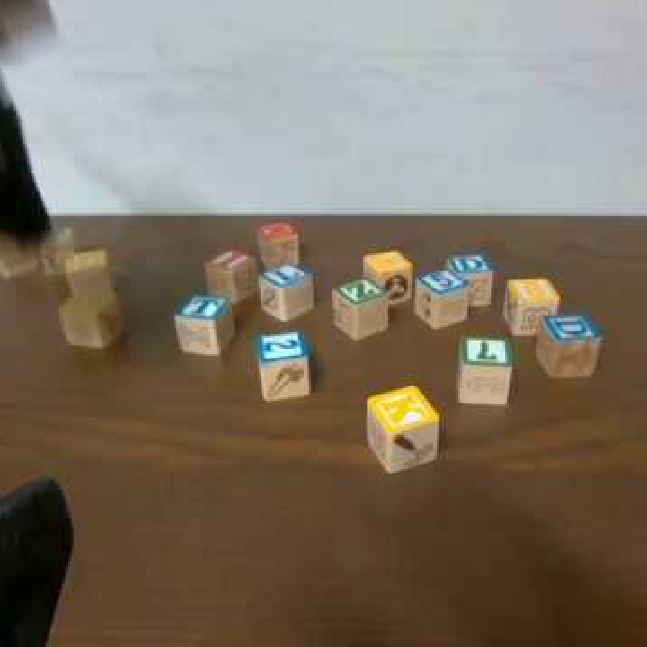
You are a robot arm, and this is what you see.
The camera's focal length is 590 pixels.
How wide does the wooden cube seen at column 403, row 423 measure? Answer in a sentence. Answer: The breadth of the wooden cube seen at column 403, row 423 is about 4.0 cm.
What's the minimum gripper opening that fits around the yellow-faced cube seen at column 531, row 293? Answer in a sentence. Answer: Measured across, the yellow-faced cube seen at column 531, row 293 comes to 3.7 cm.
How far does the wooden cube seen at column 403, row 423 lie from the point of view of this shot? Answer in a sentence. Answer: Relative to the camera, the wooden cube seen at column 403, row 423 sits at a depth of 30.3 cm.
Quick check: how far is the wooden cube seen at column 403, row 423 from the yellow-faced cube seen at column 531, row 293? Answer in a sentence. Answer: The real-world distance between the wooden cube seen at column 403, row 423 and the yellow-faced cube seen at column 531, row 293 is approximately 16.8 cm.
